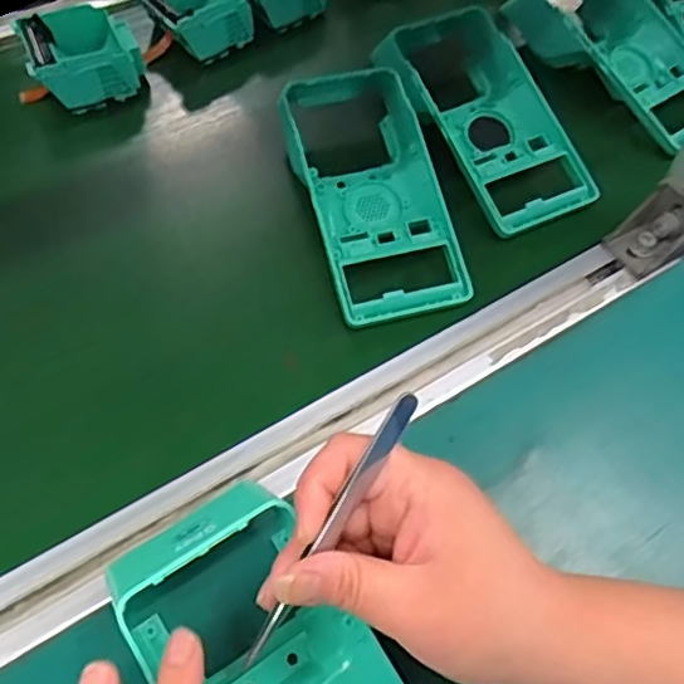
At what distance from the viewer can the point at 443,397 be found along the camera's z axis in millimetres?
391

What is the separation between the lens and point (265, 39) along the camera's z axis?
0.582 m

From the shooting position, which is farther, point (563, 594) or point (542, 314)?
point (542, 314)

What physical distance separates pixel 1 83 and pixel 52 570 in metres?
0.371

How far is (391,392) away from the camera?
0.389 m

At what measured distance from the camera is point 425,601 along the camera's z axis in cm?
25.2

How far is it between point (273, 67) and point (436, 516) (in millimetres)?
433

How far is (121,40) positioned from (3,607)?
402 millimetres

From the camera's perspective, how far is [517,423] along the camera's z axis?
386 millimetres

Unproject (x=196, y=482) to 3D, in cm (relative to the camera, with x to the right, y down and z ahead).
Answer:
(-7.6, 7.3, 36.6)

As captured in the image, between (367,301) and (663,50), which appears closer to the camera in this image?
(367,301)

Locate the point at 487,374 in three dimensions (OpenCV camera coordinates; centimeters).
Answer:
(8.3, 1.8, 40.2)

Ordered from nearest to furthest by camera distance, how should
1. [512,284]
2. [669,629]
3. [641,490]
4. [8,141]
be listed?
[669,629] → [641,490] → [512,284] → [8,141]

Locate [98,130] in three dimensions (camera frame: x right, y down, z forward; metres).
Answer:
(-0.182, -0.159, 0.527)

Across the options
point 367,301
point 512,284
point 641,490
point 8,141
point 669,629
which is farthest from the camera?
point 8,141

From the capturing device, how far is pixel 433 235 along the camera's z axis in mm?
435

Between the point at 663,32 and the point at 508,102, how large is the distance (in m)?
0.156

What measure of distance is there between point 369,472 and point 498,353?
166 millimetres

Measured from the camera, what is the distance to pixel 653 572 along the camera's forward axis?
33.9 centimetres

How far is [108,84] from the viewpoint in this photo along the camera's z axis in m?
0.510

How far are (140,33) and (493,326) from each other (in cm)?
38.8

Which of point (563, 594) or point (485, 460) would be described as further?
point (485, 460)

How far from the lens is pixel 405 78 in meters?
0.479
